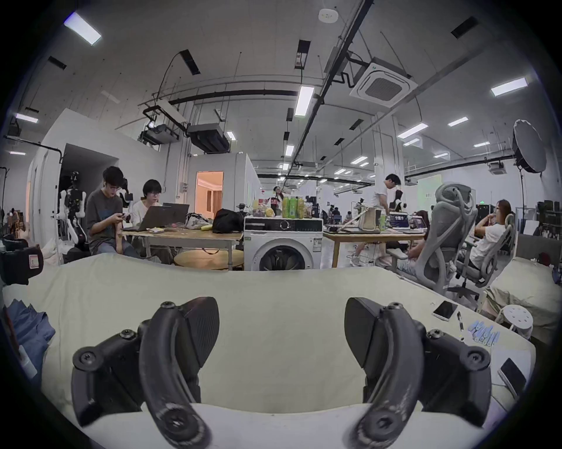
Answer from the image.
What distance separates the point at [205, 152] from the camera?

Approximately 5555 mm

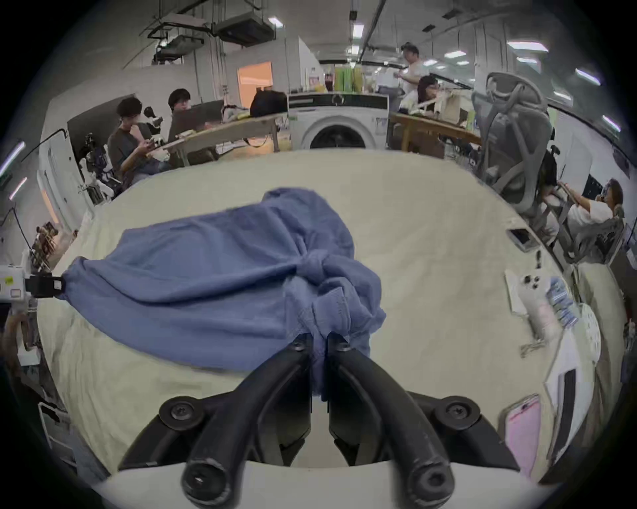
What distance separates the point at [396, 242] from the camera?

Approximately 289 mm

